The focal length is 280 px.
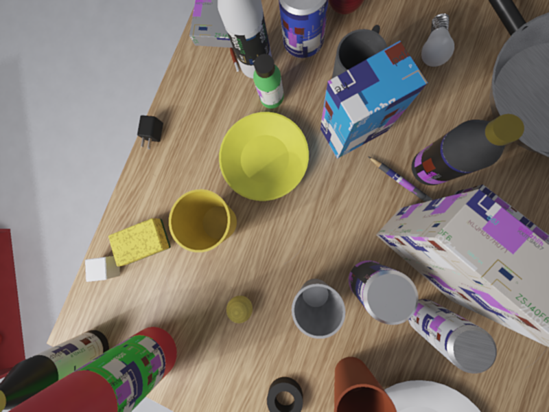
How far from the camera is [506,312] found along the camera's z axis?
0.276 m

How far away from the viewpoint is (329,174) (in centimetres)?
48.3

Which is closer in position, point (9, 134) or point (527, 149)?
point (527, 149)

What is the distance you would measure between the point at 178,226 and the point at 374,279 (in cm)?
28.6

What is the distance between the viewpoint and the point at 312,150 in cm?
49.0

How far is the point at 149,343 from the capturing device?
436mm

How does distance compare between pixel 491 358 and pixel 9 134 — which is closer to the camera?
pixel 491 358

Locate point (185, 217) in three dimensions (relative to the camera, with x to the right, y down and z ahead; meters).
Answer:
(-0.141, 0.018, 0.442)

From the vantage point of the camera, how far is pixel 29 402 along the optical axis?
27.7 cm

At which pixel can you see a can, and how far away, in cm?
(454, 337), 31.9 cm

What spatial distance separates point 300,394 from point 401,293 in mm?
243

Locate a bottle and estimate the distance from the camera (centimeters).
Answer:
[268, 81], 42.4 centimeters

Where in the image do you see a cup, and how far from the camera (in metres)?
(201, 220), 0.491 metres

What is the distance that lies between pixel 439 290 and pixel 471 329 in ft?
0.440

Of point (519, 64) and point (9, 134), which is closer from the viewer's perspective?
point (519, 64)

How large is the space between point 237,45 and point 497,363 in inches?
24.93

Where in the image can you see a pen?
(401, 180)

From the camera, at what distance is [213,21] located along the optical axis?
0.502 meters

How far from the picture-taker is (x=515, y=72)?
461 mm

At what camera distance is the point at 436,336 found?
13.67 inches

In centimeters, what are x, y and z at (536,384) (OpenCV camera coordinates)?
(39.6, 27.1, 42.2)
